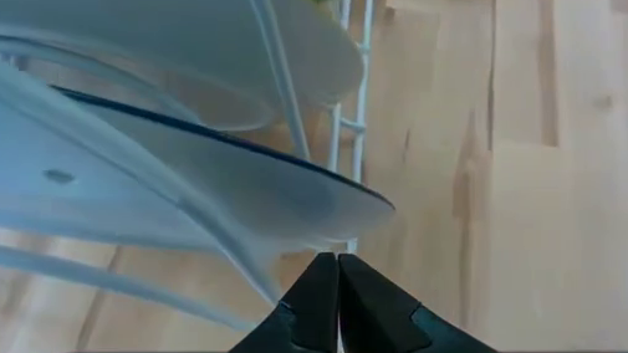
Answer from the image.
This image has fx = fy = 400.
(1) Verify: point [439, 267] has smaller depth from the camera than point [460, 29].
[A] Yes [B] No
Solution: A
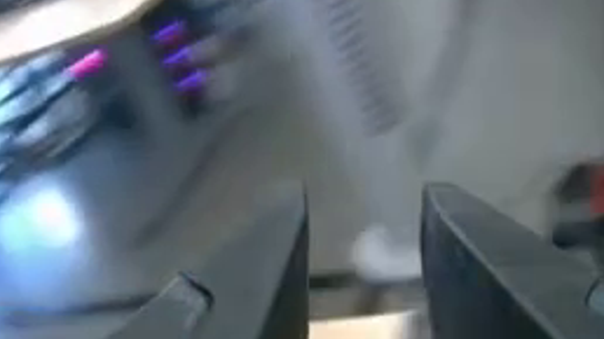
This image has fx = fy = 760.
(2) Verify: point [406, 281] has smaller depth from the camera than point [113, 239].
[A] No [B] Yes
Solution: B
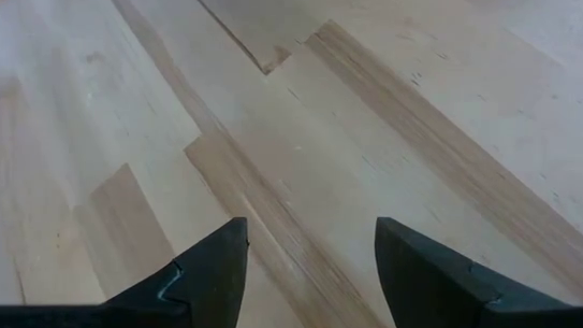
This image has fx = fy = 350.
(3) Verify: point [14, 261] has smaller depth from the camera than point [468, 152].
[A] Yes [B] No
Solution: B
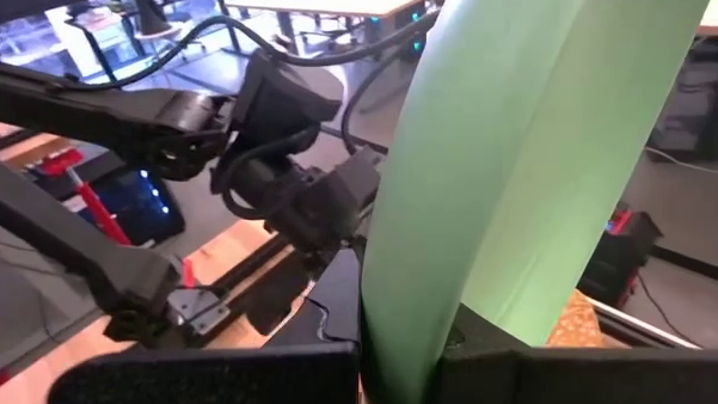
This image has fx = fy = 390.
(4) Verify: point [164, 214] has smaller depth from the camera than point [601, 281].
[A] Yes [B] No
Solution: B
